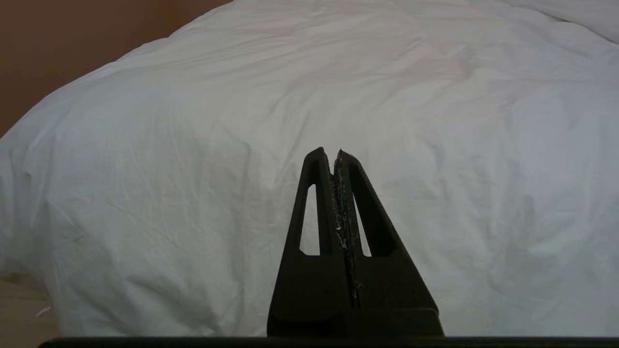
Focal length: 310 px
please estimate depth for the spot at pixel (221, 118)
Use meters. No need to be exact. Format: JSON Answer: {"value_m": 0.42}
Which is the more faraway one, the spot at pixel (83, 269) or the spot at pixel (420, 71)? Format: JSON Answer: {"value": "spot at pixel (420, 71)"}
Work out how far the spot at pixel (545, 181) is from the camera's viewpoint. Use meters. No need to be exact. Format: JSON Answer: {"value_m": 0.38}
